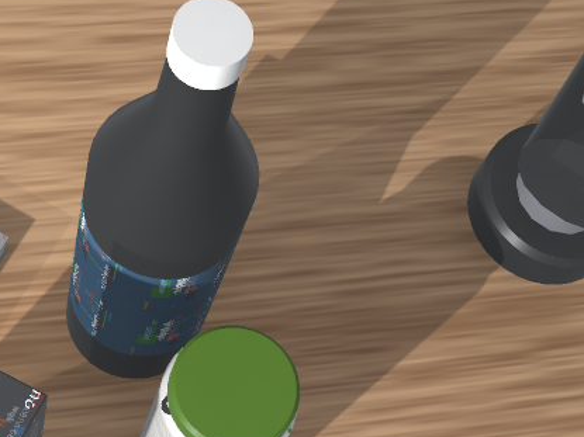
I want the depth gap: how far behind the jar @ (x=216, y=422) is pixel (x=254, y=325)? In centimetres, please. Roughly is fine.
18 cm.
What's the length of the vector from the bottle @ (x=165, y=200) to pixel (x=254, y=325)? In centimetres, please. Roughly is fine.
22 cm.
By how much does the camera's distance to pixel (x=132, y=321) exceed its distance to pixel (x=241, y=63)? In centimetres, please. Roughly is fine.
17 cm.
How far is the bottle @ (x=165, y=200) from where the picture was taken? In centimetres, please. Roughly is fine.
57 cm.
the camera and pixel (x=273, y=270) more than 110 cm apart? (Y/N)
N.
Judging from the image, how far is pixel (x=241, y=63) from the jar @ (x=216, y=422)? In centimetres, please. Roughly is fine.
18 cm.
